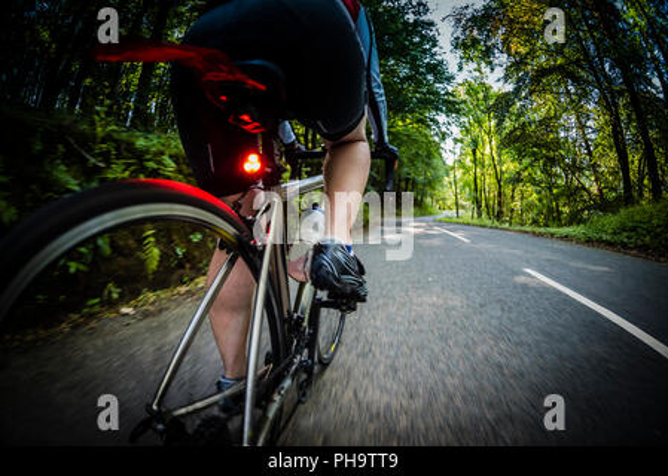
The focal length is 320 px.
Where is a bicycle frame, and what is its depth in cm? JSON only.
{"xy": [284, 307], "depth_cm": 80.4}
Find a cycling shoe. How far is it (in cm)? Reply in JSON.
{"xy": [338, 271], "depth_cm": 76.1}
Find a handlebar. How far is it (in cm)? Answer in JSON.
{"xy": [323, 152], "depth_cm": 95.9}
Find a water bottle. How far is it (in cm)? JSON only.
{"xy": [311, 225], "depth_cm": 89.9}
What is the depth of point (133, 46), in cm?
49.5
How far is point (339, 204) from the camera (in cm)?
81.5
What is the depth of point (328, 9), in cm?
62.9
